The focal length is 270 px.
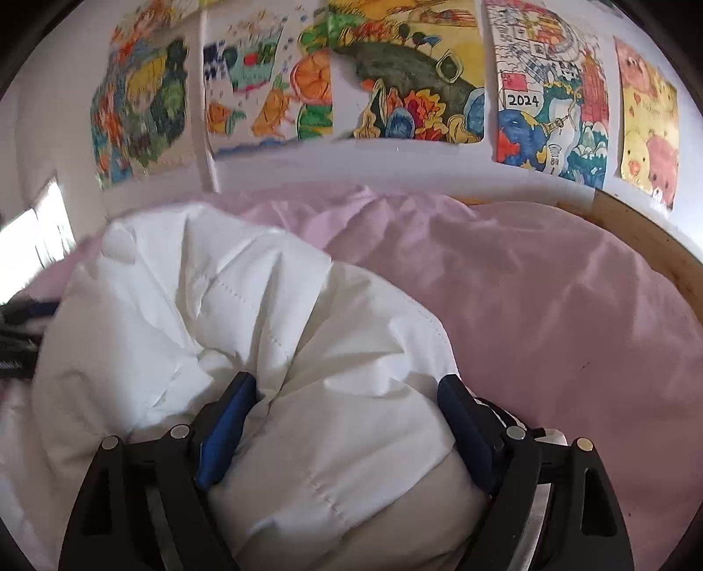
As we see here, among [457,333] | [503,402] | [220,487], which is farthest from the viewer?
[457,333]

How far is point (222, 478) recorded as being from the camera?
6.4cm

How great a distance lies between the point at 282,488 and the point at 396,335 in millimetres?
72

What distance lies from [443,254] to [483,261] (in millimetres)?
42

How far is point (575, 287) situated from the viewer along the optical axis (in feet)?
0.515

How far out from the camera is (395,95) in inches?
13.62

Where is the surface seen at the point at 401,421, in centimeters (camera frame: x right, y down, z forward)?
(1.7, 3.8, 8.2)

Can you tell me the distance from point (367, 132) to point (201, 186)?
37.9cm

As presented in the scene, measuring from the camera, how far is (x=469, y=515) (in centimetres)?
5.2

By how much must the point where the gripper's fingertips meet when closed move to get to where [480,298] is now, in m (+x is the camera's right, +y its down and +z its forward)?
(0.100, -0.042, 0.059)

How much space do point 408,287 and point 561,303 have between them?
0.423ft

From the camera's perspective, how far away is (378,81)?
13.11 inches

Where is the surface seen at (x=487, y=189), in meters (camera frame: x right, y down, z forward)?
(0.249, -0.205, 0.404)

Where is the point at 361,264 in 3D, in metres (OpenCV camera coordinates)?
(0.014, -0.040, 0.263)

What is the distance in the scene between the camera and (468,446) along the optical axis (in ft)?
0.237

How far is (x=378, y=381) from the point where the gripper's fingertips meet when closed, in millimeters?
38

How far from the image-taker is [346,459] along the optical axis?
0.070 m

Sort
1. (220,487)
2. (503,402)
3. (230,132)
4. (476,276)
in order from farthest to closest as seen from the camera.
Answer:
(230,132) > (476,276) > (503,402) > (220,487)

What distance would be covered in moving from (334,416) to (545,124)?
54.3cm

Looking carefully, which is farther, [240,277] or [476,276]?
[476,276]

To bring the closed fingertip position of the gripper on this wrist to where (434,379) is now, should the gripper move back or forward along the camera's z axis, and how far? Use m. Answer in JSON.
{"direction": "back", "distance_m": 0.021}

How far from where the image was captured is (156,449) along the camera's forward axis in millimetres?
56

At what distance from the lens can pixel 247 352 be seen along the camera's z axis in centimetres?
11.4

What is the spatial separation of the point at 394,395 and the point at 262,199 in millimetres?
355

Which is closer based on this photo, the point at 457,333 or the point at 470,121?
the point at 457,333

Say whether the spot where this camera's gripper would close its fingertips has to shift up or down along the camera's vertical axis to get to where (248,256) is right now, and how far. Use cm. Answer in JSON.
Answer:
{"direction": "up", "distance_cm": 6.0}

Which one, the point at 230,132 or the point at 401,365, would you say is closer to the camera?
the point at 401,365
